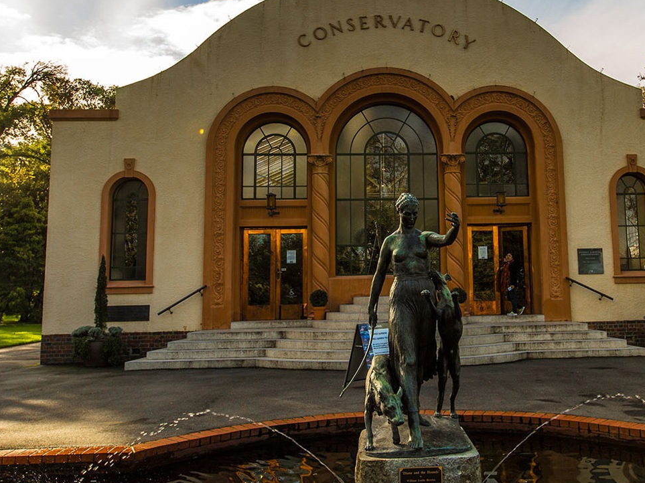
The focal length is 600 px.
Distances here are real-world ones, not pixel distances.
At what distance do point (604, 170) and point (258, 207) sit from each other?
28.1ft

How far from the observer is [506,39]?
1440 centimetres

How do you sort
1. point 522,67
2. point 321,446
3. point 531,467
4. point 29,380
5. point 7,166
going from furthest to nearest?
1. point 7,166
2. point 522,67
3. point 29,380
4. point 321,446
5. point 531,467

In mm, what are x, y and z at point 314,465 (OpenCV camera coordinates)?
(-39, 2124, 5921)

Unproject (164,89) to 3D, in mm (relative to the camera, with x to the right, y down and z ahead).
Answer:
(-3693, -3670, 14916)

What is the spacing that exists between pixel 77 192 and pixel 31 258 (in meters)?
15.6

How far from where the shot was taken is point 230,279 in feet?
47.5

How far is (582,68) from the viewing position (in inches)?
549

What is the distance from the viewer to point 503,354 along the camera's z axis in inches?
459

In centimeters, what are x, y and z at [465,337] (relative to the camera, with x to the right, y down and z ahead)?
(302, 200, 1231)

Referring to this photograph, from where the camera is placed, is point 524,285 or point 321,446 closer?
point 321,446

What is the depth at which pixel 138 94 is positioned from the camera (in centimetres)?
1488

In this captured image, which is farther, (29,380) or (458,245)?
(458,245)

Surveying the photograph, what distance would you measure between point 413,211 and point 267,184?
424 inches

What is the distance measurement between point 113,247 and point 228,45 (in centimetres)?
553

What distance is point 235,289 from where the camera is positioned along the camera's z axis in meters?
14.9

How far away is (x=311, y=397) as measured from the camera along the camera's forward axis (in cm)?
882

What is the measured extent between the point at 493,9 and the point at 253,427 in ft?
39.6

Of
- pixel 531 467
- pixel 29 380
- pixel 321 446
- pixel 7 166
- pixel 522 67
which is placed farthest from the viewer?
pixel 7 166

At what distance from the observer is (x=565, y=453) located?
227 inches

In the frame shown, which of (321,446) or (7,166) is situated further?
(7,166)

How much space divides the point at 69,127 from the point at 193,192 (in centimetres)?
323

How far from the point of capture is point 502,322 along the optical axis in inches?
521
